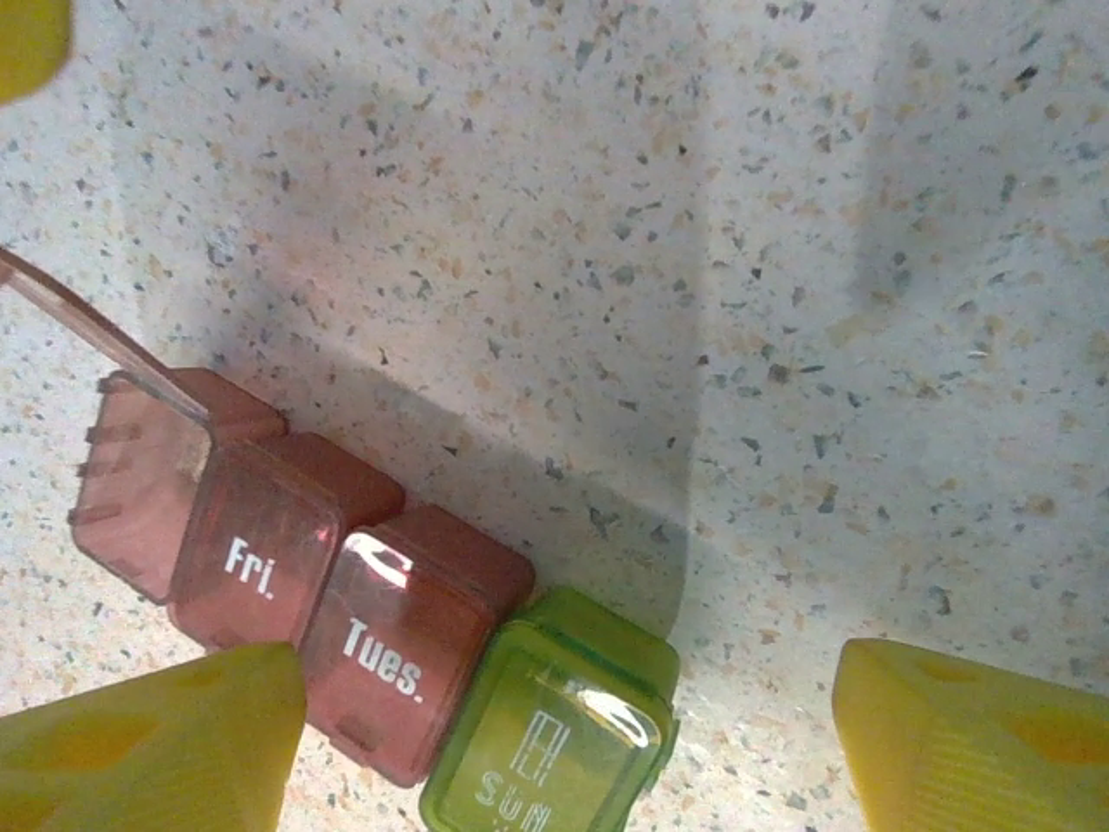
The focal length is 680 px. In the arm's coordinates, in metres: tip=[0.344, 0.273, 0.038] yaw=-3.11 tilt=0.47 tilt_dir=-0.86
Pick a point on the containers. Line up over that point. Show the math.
Containers: pixel (331, 591)
Where the gripper would land: (579, 657)
Offset right in the image ~ -0.042 m
Offset up in the image ~ 0.005 m
Image right, in the arm's axes = (cos(yaw), sin(yaw)) = (cos(-3.11), sin(-3.11)) = (-1.000, -0.032)
Image up, in the arm's axes = (-sin(yaw), cos(yaw)) = (0.032, -1.000)
Move = offset right * image right + offset up * image up = -0.042 * (-1.000, -0.032) + 0.005 * (0.032, -1.000) = (0.042, -0.004) m
New position = tip + move = (0.344, 0.273) + (0.042, -0.004) = (0.386, 0.269) m
Distance to move = sqrt(0.042**2 + (-0.004)**2) = 0.042 m
Lined up to begin with (within 0.02 m)? 0.042 >= 0.02, so no
